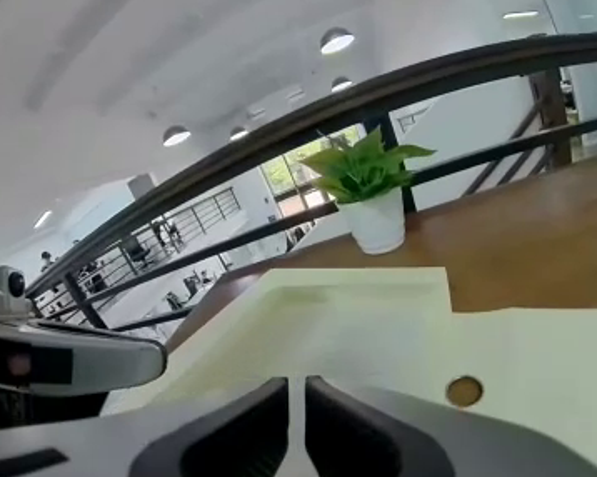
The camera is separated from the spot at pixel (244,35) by 3.69 m.
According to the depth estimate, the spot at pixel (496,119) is 1.65 m from the camera.
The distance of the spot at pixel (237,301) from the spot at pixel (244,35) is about 5.00 m.
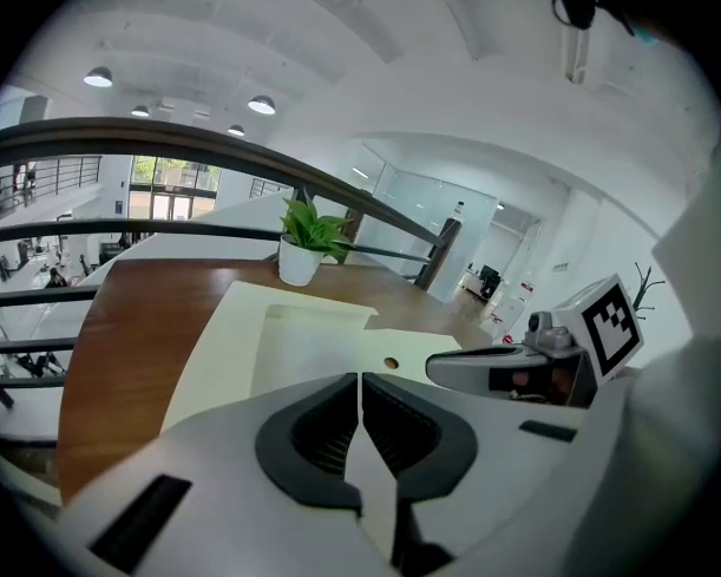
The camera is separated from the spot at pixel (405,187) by 3.76 m.
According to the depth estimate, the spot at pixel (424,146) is 3.08 m from the camera.
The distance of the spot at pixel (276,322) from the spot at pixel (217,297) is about 0.13 m.
